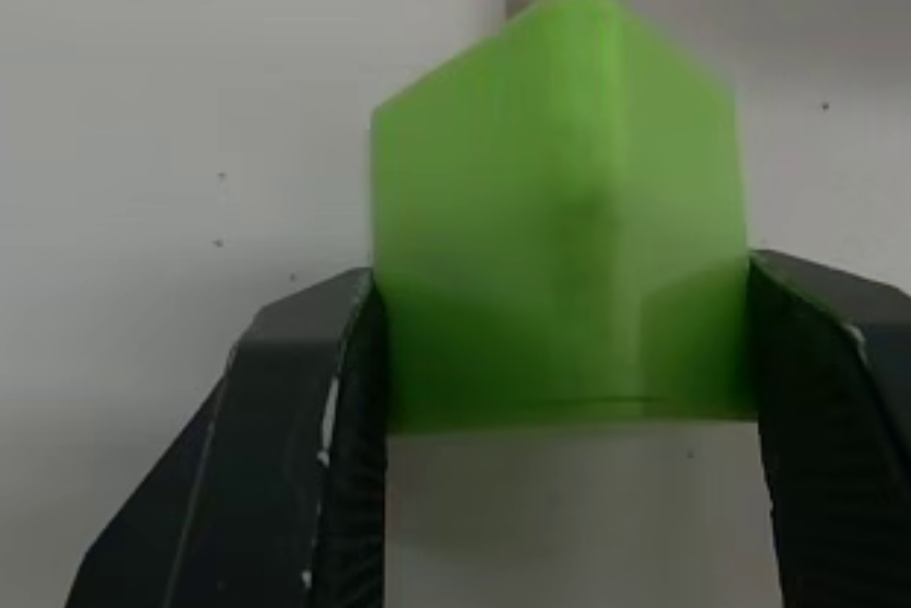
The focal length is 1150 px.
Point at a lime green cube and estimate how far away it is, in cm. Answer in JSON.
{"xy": [559, 215], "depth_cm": 8.2}
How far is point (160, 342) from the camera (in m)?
0.102
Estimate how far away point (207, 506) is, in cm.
6.6
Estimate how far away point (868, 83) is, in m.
0.117
